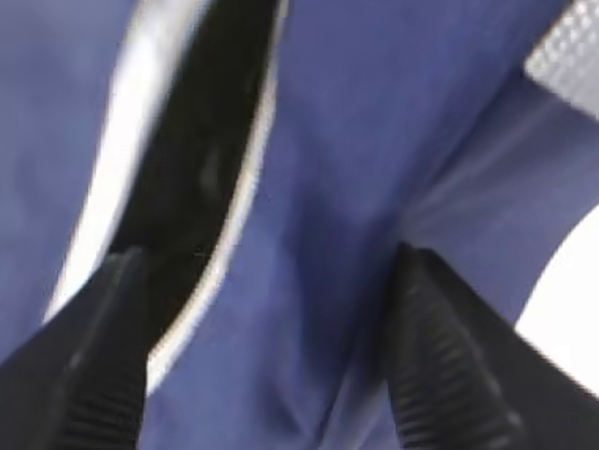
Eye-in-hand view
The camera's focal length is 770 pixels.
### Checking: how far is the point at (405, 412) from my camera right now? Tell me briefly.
Measured from the camera, the point at (405, 412) is 11.5 cm away.

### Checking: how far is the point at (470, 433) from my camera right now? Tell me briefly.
Measured from the camera, the point at (470, 433) is 8.5 cm away.

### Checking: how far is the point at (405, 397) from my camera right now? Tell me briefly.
Measured from the camera, the point at (405, 397) is 11.4 cm away.

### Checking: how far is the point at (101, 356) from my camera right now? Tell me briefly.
Measured from the camera, the point at (101, 356) is 9.4 cm away.

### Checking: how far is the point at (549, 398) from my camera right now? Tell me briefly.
Measured from the camera, the point at (549, 398) is 8.2 cm away.

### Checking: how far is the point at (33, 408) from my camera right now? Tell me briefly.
Measured from the camera, the point at (33, 408) is 7.8 cm away.

